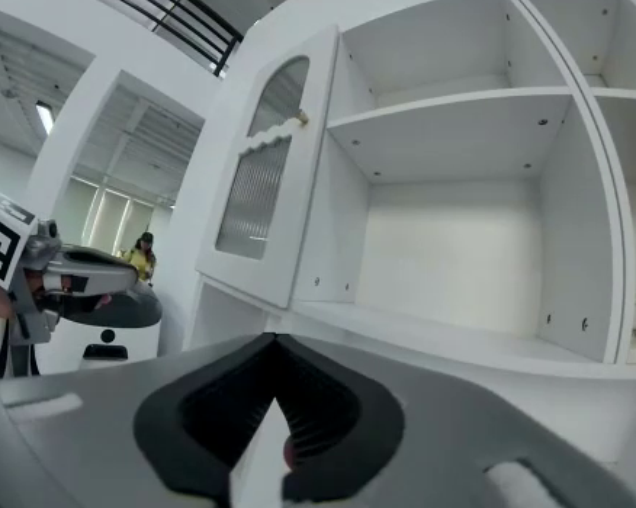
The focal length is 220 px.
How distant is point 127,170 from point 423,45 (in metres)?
3.971

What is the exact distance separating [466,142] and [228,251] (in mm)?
489

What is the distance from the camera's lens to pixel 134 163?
7.626 ft

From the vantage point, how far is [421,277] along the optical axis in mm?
454

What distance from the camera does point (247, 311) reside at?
0.593 meters

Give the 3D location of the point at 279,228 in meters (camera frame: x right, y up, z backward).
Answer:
(-0.061, 0.040, -0.345)

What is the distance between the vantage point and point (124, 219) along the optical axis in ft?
12.179

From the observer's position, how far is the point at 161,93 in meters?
1.065

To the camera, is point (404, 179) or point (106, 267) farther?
point (404, 179)

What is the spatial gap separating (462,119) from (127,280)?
506 mm

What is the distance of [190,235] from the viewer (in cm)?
106.1

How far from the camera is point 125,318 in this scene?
61.1cm

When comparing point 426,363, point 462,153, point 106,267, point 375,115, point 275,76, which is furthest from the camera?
point 275,76

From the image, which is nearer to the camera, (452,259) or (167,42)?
(452,259)

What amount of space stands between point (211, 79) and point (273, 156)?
68.21 inches

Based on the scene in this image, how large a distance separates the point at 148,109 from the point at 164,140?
0.571 m

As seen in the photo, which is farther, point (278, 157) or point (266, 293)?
point (278, 157)

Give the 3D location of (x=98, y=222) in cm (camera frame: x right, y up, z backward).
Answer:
(-457.5, 54.9, -319.4)

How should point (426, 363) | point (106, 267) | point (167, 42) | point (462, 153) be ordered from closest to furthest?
point (106, 267) < point (462, 153) < point (426, 363) < point (167, 42)

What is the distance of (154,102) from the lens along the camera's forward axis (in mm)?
1152

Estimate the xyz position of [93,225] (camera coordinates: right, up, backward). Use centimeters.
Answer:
(-462.4, 47.6, -312.1)

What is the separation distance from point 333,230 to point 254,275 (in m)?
0.162

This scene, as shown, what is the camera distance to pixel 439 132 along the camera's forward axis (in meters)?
0.316
